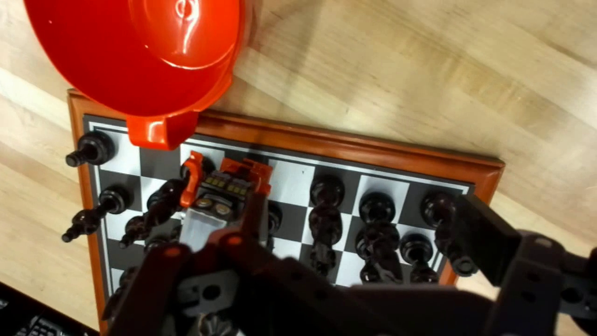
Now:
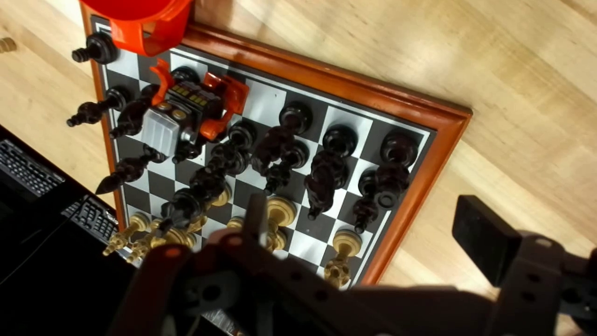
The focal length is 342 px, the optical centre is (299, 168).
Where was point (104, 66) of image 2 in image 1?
[97, 167]
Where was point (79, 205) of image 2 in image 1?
[25, 331]
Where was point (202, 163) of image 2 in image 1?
hidden
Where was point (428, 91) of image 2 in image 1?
[456, 147]
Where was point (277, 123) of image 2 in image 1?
[307, 200]
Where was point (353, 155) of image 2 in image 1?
[393, 221]
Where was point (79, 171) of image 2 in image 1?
[49, 291]
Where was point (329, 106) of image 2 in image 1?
[362, 175]
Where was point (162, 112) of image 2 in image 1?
[203, 210]
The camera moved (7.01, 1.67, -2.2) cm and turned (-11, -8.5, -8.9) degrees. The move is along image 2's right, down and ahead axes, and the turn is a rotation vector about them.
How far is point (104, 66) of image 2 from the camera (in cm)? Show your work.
In image 1: (97, 167)
Lens distortion: small
Without the rotation = (97, 167) rotated by (11, 8.5, 8.9) degrees = (163, 77)
Parallax in x = 163 - 104 = 59 px
Pixels from centre = 163 - 299 = -136 px
Depth = (focal length · move right - pixels from centre · move ahead) / parallax = (342 · 7.01 - (-136) · (-2.2)) / 59 = (2397.42 - 299.2) / 59 = 2098.22 / 59 = 35.6 cm
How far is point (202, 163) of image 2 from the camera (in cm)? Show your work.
In image 1: hidden, so can't triangulate
Depth by eye ≈ 38.4 cm
